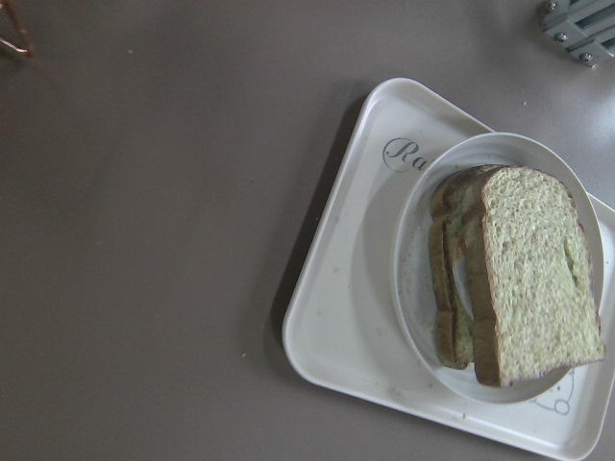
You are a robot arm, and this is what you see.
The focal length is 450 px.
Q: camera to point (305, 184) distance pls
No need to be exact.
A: 13 inches
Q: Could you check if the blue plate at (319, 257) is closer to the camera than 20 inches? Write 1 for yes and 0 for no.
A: no blue plate in this image
